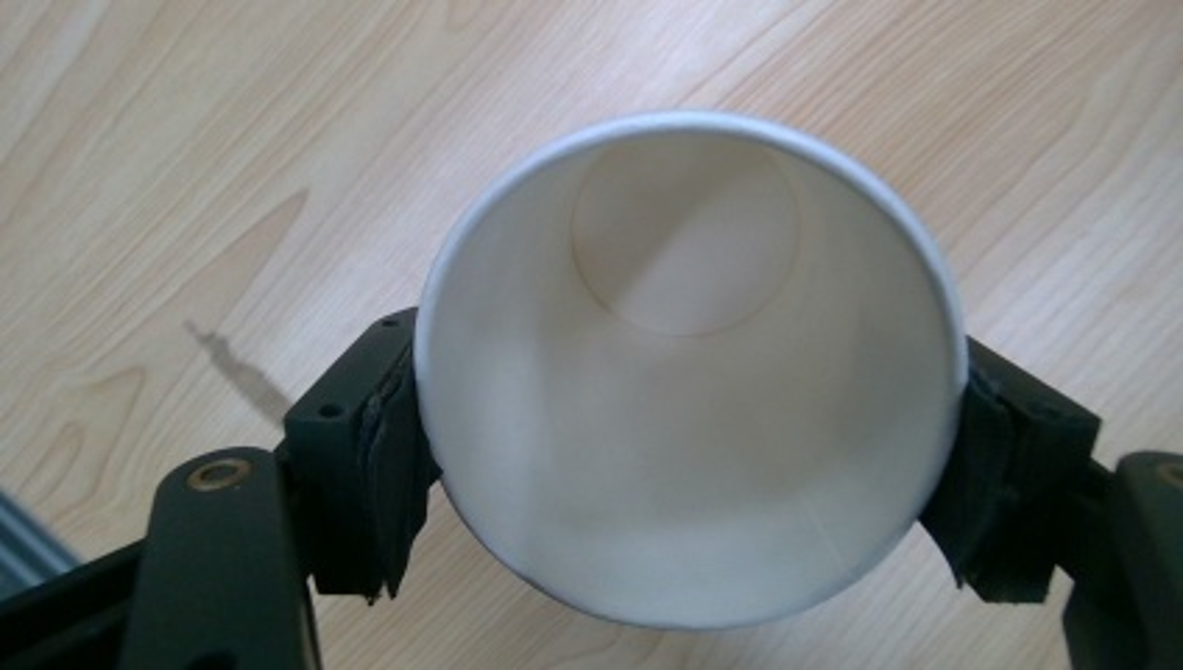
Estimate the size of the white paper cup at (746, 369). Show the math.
True span ≈ 7.0 cm
Edges: (417, 369), (966, 369)
Span in pixels = 966 - 417 = 549 px
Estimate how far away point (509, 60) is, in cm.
17.8
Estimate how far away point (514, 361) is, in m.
0.105
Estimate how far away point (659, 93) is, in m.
0.179
